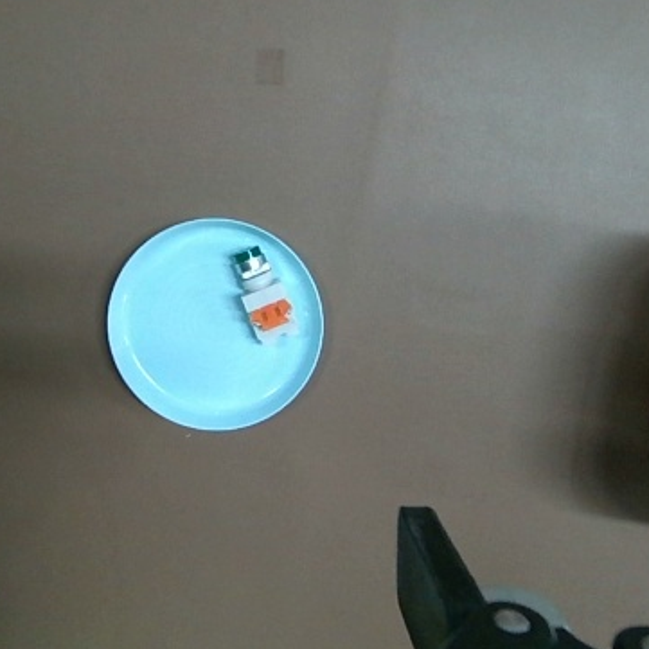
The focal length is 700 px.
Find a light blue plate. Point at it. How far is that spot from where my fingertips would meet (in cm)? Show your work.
Where the fingertips would meet: at (201, 524), depth ≈ 16.4 cm
Light blue plate: at (187, 351), depth ≈ 61.0 cm
Forward = object depth − fingertip depth = 61.0 − 16.4 = 44.6 cm
Right of the fingertips ≈ -3.9 cm
Down from the fingertips ≈ 1.7 cm
Straight-line distance = √(forward² + right² + down²) = √(44.6² + (-3.9)² + 1.7²) = 44.8 cm
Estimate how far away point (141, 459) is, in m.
0.627
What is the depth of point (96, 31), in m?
0.581
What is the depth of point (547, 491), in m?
0.618
